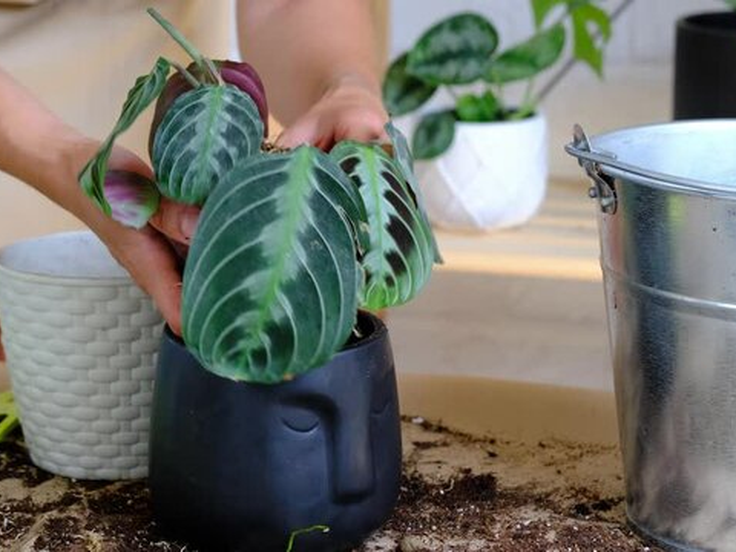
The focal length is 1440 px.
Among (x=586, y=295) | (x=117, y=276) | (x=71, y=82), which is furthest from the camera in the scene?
(x=586, y=295)

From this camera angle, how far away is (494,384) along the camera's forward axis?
109 cm

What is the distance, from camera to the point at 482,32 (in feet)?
6.60

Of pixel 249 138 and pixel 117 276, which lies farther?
pixel 117 276

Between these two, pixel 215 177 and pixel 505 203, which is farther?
pixel 505 203

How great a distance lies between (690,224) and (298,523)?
26 cm

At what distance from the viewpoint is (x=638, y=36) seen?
2.52 m

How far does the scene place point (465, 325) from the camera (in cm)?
203

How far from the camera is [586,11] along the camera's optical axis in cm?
216

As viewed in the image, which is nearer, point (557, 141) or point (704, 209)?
point (704, 209)

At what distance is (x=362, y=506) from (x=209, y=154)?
0.22 meters

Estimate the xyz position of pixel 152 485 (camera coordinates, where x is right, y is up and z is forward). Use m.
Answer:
(-0.12, -0.12, 0.82)

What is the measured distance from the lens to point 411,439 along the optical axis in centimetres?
99

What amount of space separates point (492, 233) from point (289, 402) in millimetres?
1517

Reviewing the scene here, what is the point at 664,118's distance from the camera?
2.53 m

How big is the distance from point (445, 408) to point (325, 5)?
314 millimetres

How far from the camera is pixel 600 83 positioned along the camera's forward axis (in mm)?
2534

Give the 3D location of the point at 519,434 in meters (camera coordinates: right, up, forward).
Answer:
(0.11, -0.11, 1.01)

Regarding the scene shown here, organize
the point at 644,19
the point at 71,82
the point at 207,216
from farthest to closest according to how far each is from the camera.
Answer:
the point at 644,19, the point at 71,82, the point at 207,216

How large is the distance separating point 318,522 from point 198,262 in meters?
0.19

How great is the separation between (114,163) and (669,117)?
73.3 inches

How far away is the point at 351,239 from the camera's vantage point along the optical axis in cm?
68

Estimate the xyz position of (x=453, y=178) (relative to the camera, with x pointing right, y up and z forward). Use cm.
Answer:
(13, 15, 217)
